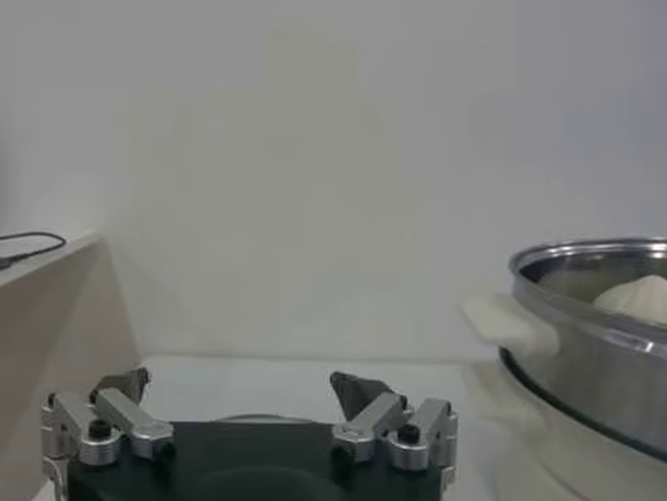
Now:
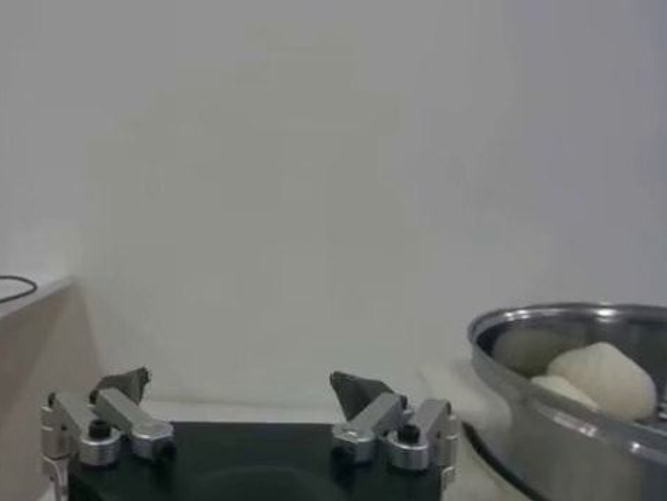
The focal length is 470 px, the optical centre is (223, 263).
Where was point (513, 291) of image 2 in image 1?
[551, 236]
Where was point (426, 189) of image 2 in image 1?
[460, 131]
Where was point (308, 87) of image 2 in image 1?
[335, 28]
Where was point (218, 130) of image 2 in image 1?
[242, 78]
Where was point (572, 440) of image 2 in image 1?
[624, 359]
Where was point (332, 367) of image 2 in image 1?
[362, 318]
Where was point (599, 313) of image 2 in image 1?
[650, 248]
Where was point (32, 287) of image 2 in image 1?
[61, 242]
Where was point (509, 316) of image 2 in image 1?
[553, 252]
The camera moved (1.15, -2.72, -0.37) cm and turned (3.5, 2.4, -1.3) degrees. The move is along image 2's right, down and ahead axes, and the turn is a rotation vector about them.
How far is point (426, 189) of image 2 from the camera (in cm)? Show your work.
Match in image 1: (460, 131)
Lens distortion: small
With the camera's turn undone = (460, 131) rotated by (-3.5, -2.4, 1.3) degrees = (435, 169)
Disparity in y = 169 - 189 = -20 px
Pixels from centre = 169 - 263 = -94 px
Depth = (focal length × move down - pixels from centre × move ahead) / disparity = (470 × (-2.72) - (-94) × (-0.37)) / (-20) = (-1278.4 - 34.78) / (-20) = -1313.18 / (-20) = 65.7 cm
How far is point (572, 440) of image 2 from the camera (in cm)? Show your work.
Match in image 1: (624, 359)
Lens distortion: small
With the camera's turn undone = (624, 359) rotated by (-3.5, -2.4, 1.3) degrees = (594, 394)
Disparity in y = 394 - 440 = -46 px
Pixels from centre = 394 - 263 = 131 px
Depth = (focal length × move down - pixels from centre × move ahead) / disparity = (470 × (-2.72) - 131 × (-0.37)) / (-46) = (-1278.4 - (-48.47)) / (-46) = -1229.93 / (-46) = 26.7 cm
